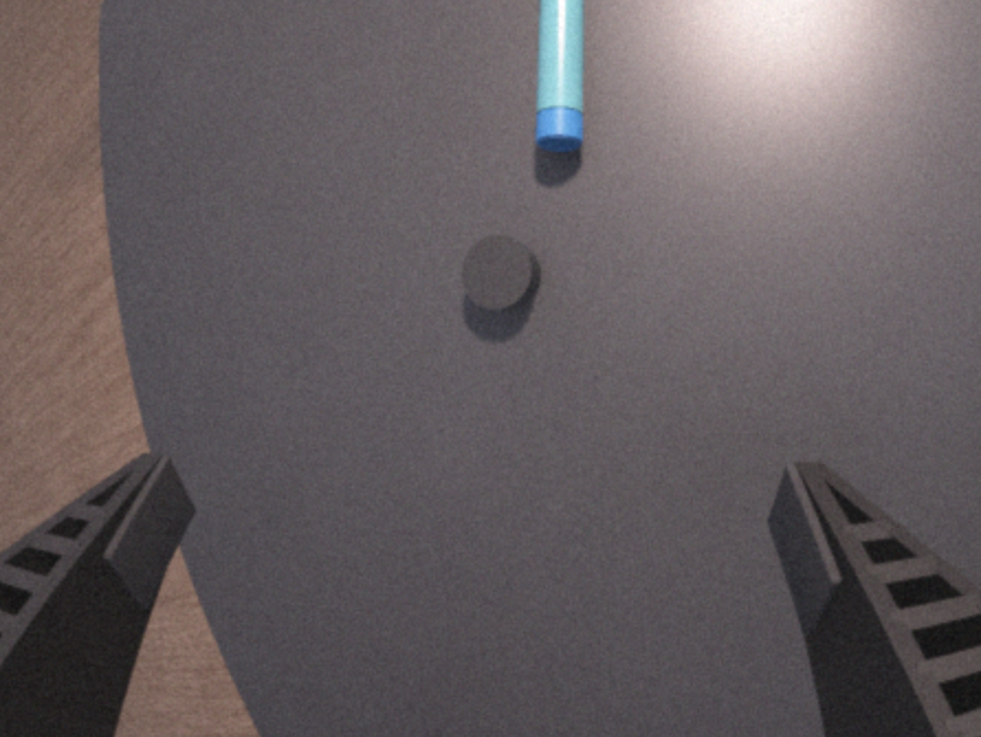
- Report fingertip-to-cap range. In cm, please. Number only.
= 13
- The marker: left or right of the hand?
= right
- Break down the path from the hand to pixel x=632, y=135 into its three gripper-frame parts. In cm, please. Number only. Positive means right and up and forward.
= [5, 2, 16]
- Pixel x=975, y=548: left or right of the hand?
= right
